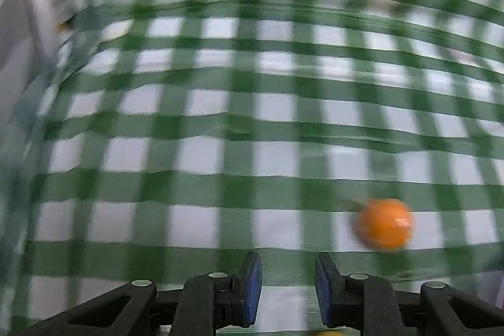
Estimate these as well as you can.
Question: Do you know how wide the orange located at [384, 225] is? Answer in centimetres. Round it. Answer in JSON.
Answer: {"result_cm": 4}

Question: Distance from camera: which is greater, the checked cloth located at [295, 42] or the orange located at [384, 225]? Answer in JSON.
Answer: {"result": "checked cloth"}

